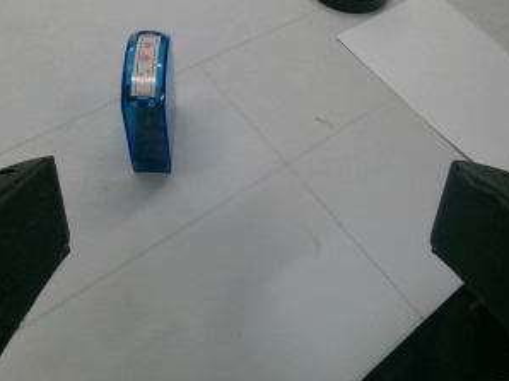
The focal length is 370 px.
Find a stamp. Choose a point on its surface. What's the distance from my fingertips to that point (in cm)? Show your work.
Where the fingertips would meet: pixel (240, 189), depth ≈ 10.8 cm
Stamp: pixel (146, 101), depth ≈ 15.9 cm
Forward = object depth - fingertip depth = 15.9 - 10.8 = 5.1 cm
Right of the fingertips ≈ -3.8 cm
Down from the fingertips ≈ -4.0 cm
Total distance = √(forward² + right² + down²) = √(5.1² + (-3.8)² + (-4.0)²) = 7.5 cm
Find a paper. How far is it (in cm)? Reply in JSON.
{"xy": [458, 81], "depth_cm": 25.6}
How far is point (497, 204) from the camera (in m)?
0.07
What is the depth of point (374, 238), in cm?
19.8
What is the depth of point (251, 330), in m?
0.17
